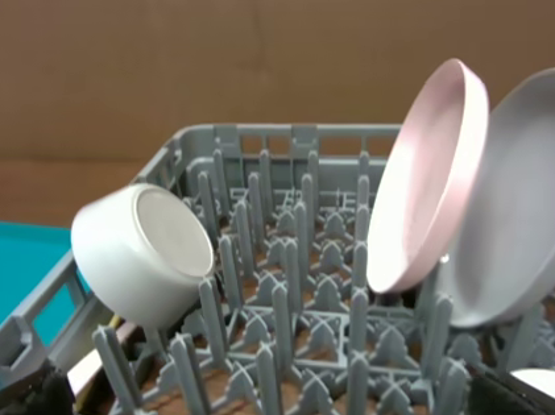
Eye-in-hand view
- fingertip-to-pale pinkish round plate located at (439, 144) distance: 32.5 cm
